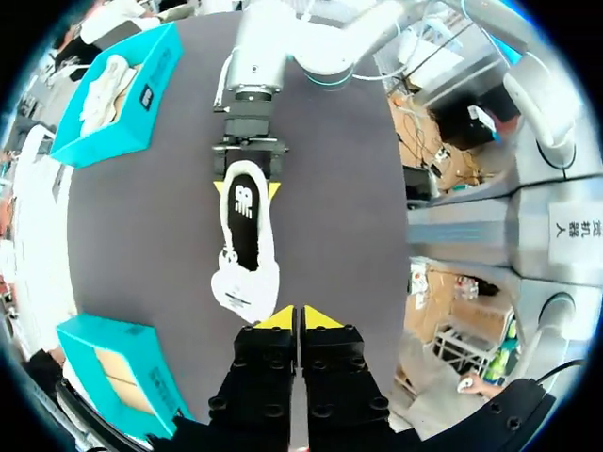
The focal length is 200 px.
Not the pixel distance, the real one: how far is the dark insole seen at (243,212) from pixel (357,210)? Report lengths in millimetres. -> 251 millimeters or so.
The dark insole seen at (243,212): less than 200 millimeters from camera? Reply YES or NO. -> NO.
Along the viewing direction, how far away is pixel (183,322)? Report lengths in millimetres. -> That's 348 millimeters.
